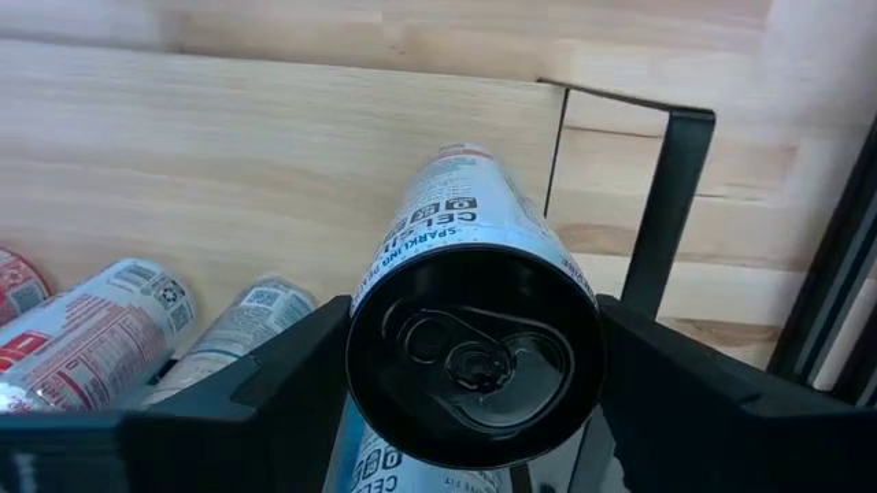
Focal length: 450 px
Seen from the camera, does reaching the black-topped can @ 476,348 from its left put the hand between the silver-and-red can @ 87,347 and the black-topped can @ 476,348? yes
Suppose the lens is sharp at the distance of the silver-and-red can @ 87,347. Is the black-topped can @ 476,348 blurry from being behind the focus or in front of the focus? in front of the focus
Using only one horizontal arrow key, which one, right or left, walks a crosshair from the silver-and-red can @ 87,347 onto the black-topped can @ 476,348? right
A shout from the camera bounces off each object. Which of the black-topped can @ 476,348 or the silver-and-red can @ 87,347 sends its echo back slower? the silver-and-red can
